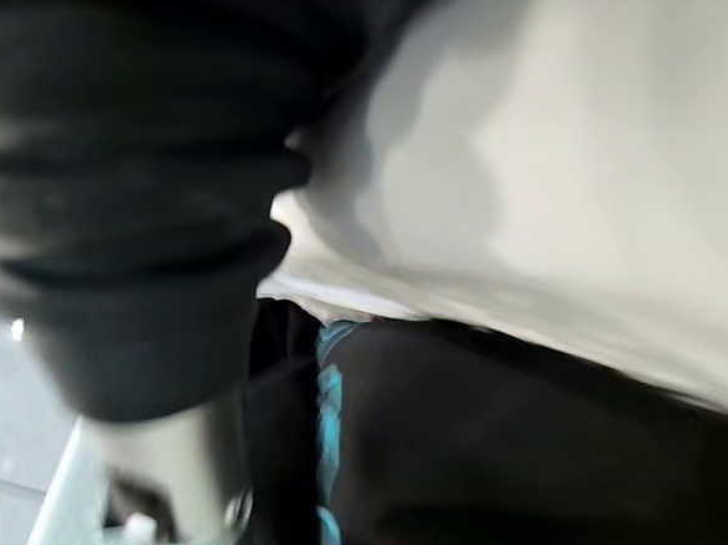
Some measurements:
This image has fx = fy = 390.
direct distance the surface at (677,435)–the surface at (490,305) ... 4.4 centimetres
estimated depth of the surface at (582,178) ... 6.5 centimetres
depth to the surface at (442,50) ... 6.7 centimetres
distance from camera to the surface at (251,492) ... 9.0 centimetres
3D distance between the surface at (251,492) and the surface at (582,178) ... 9.5 centimetres
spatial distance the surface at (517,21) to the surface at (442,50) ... 1.1 centimetres
